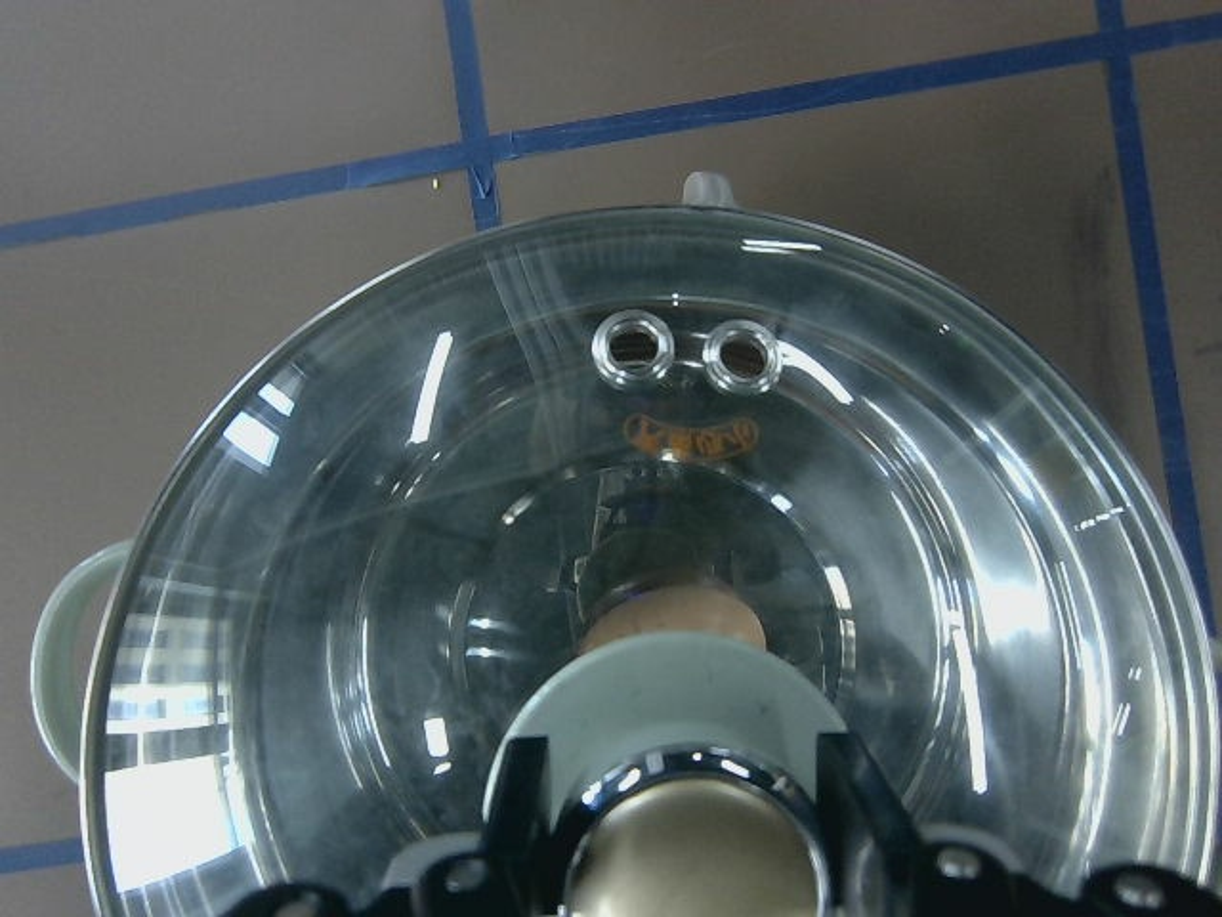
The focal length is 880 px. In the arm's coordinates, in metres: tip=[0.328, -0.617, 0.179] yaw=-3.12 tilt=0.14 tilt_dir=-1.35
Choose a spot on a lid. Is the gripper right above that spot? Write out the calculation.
Lid: pixel (613, 377)
Where the gripper would land: (682, 784)
Error right in the picture: about -0.013 m
Error up in the picture: about 0.084 m
Picture right, in the arm's axes = (cos(yaw), sin(yaw)) = (cos(-3.12), sin(-3.12)) = (-1.000, -0.022)
Picture up, in the arm's axes = (-sin(yaw), cos(yaw)) = (0.022, -1.000)
Move = error right * picture right + error up * picture up = -0.013 * (-1.000, -0.022) + 0.084 * (0.022, -1.000) = (0.015, -0.084) m
New position = tip + move = (0.328, -0.617) + (0.015, -0.084) = (0.343, -0.701) m
Length of the move = sqrt(0.015^2 + (-0.084)^2) = 0.085 m
Lined up (within 0.02 m)? 0.085 >= 0.02, so no
